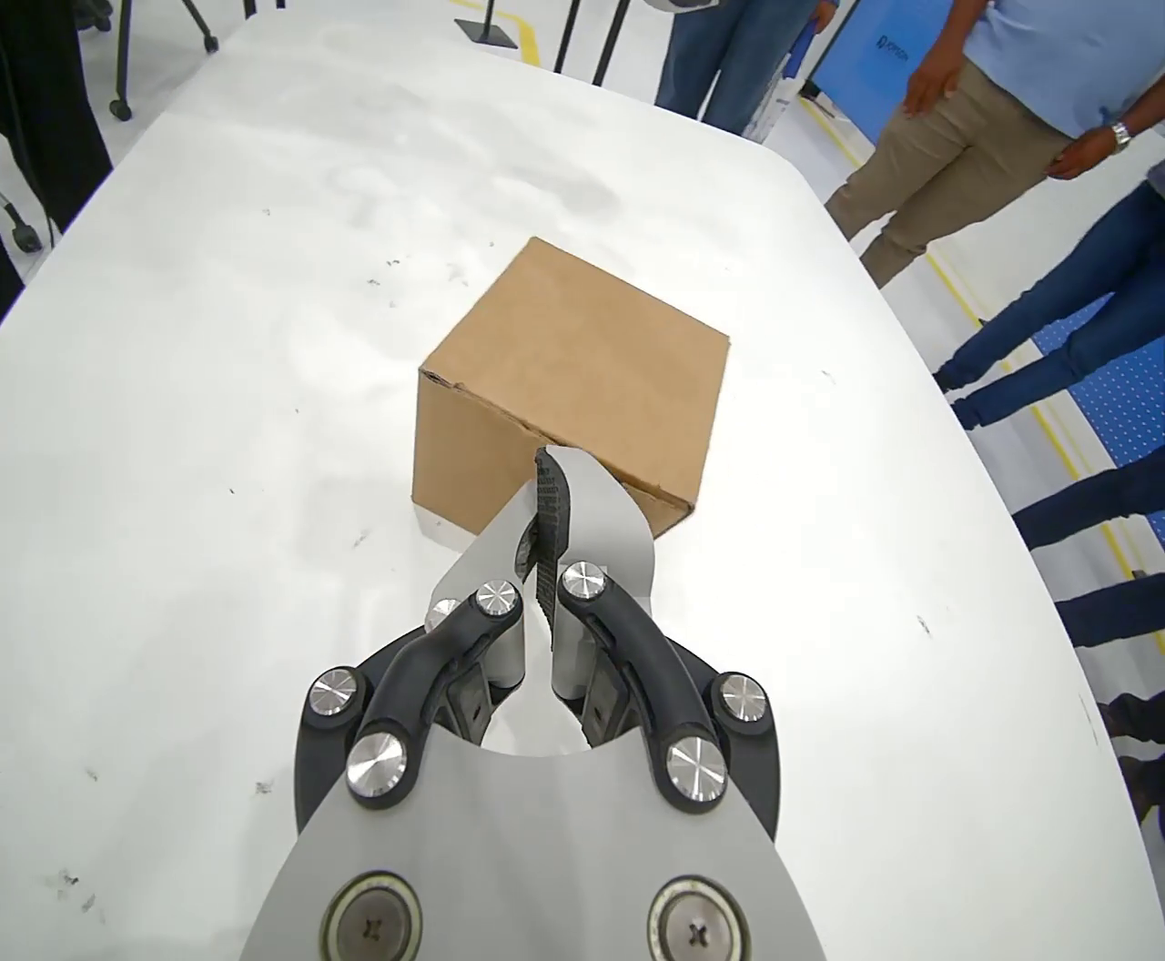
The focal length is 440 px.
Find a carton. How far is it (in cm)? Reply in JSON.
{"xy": [583, 363], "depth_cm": 14.1}
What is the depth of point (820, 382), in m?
0.307
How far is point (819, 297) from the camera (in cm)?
36.9
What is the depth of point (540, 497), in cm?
11.9
